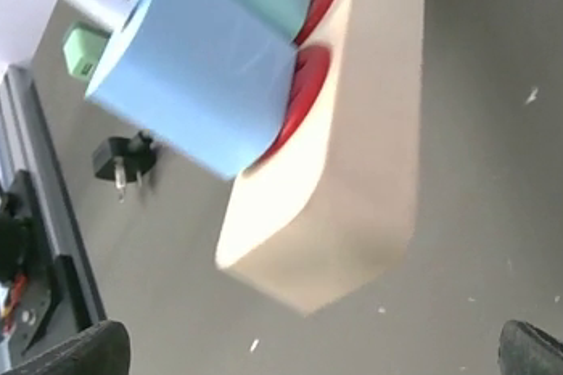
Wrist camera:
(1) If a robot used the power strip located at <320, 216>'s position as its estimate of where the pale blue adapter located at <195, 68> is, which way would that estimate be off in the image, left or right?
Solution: right
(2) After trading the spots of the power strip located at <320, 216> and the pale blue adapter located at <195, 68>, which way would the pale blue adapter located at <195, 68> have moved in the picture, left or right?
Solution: right
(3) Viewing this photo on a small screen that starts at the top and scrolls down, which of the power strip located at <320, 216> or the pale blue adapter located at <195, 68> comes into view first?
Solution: the pale blue adapter
